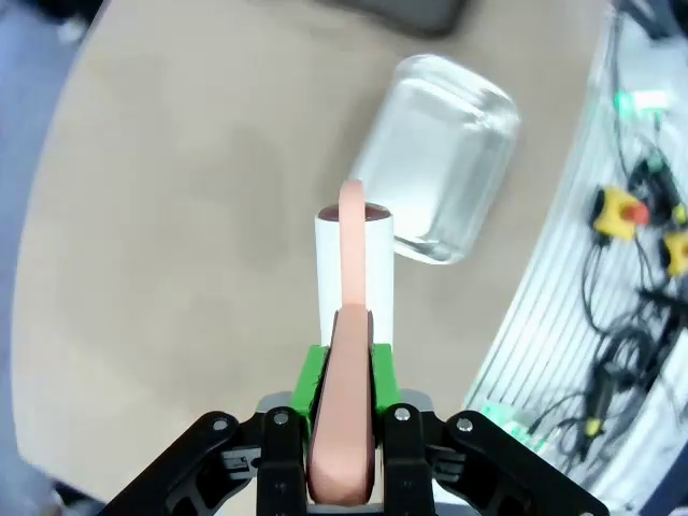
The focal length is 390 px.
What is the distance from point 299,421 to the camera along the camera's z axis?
0.356 feet

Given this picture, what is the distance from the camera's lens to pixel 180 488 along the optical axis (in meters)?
0.082

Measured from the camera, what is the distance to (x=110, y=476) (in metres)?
0.431

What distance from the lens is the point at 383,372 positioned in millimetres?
132

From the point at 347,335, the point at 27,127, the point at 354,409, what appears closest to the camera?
the point at 354,409

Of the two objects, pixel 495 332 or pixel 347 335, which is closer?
pixel 347 335

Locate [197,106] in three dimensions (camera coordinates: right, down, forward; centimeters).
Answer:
(-15.0, -16.2, 36.2)

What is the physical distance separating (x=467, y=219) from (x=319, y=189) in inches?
5.95

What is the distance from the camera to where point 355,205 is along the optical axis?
0.559 ft

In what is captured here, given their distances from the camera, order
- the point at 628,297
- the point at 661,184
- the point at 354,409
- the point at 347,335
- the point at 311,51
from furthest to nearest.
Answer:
the point at 628,297, the point at 661,184, the point at 311,51, the point at 347,335, the point at 354,409

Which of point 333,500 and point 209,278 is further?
point 209,278

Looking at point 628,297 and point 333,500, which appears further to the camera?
point 628,297

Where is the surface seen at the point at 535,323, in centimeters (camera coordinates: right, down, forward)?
(33.3, 10.2, 61.4)

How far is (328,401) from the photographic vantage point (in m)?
0.120

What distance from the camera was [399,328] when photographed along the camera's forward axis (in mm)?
432

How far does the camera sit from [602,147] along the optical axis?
0.570 meters

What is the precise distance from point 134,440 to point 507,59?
0.663m

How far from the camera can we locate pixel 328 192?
1.297 feet

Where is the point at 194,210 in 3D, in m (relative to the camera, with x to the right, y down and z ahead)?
(-0.154, -0.056, 0.383)

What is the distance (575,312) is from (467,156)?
41.7 cm

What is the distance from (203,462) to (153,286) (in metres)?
0.346

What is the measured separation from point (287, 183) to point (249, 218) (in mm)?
53

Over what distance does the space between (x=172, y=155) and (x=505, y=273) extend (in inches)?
15.54
